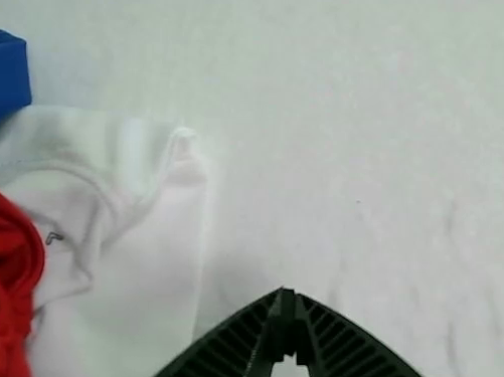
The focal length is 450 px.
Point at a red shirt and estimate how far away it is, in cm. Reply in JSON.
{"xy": [10, 288], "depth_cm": 13.2}
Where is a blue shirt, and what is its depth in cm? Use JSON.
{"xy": [6, 67], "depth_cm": 15.4}
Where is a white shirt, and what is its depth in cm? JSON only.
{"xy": [126, 256], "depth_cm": 15.3}
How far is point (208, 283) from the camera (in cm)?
15.8
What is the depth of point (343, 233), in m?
0.161
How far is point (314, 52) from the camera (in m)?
0.183
